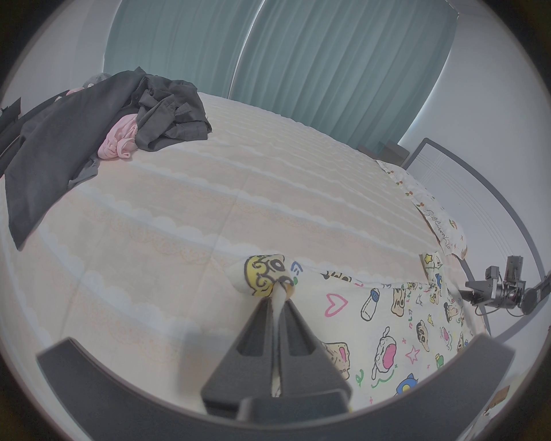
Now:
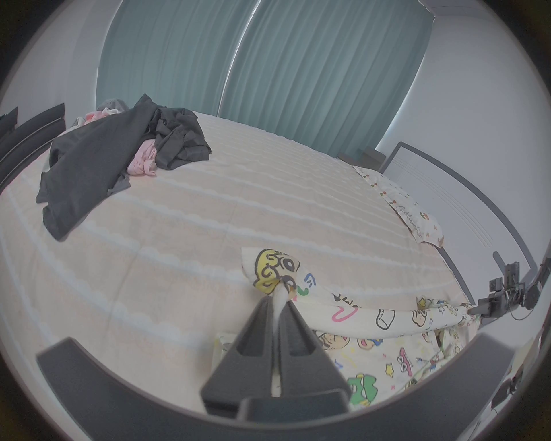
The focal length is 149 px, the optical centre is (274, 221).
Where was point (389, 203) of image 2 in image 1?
[416, 206]
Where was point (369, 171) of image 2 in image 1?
[393, 167]
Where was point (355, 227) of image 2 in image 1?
[392, 238]
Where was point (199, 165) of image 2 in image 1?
[193, 145]
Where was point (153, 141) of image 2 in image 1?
[135, 116]
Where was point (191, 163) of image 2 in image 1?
[182, 143]
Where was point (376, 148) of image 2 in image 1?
[399, 143]
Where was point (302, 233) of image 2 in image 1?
[332, 251]
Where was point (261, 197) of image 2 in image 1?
[273, 191]
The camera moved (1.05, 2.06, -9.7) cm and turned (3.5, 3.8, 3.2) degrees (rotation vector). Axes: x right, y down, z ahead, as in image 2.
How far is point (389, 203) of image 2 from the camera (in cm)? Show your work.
Match in image 1: (416, 206)
Lens distortion: too large to triangulate
Estimated depth ≈ 70.3 cm
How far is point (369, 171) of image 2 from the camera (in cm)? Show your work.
Match in image 1: (393, 167)
Lens distortion: too large to triangulate
Estimated depth ≈ 93.4 cm
